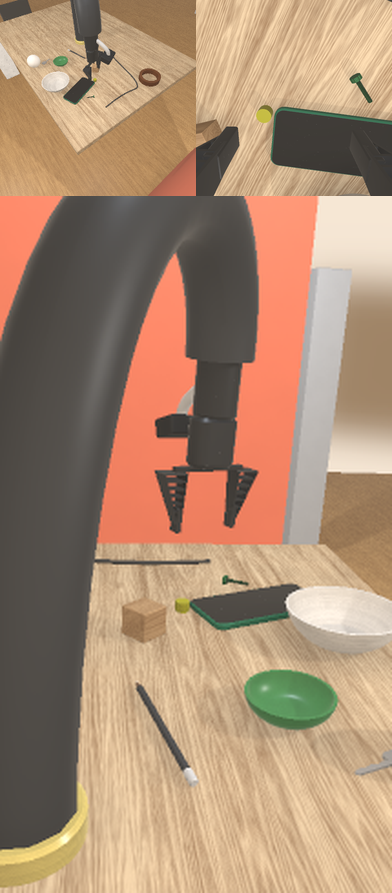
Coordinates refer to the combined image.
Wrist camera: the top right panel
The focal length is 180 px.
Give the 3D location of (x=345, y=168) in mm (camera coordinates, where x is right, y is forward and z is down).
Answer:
(62, 214, 85)

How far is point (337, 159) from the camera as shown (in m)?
0.211

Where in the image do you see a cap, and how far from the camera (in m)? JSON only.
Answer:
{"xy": [264, 114], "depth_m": 0.193}

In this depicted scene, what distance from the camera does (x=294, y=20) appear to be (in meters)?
0.174

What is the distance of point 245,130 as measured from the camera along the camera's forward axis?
0.705 feet

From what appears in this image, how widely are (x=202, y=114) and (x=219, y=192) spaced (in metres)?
0.117

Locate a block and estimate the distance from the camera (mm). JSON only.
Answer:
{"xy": [196, 135], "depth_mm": 182}

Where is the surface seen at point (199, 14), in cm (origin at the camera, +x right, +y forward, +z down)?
(-9.3, 17.7, -8.3)

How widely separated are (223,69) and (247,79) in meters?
0.028

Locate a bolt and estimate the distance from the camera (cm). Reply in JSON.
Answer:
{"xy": [361, 87], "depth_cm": 18.2}

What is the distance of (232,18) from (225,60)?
43 mm

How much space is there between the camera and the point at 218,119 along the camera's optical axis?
0.697 ft

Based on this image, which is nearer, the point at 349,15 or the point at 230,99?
the point at 349,15

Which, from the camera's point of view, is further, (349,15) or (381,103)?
(381,103)

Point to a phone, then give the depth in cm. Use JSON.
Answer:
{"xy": [331, 139], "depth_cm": 20.3}

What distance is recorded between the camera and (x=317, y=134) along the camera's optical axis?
0.661 feet

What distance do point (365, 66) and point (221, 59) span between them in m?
0.152

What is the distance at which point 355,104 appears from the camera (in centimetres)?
19.6

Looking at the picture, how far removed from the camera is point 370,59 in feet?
0.592

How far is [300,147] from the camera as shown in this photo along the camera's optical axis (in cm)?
20.8
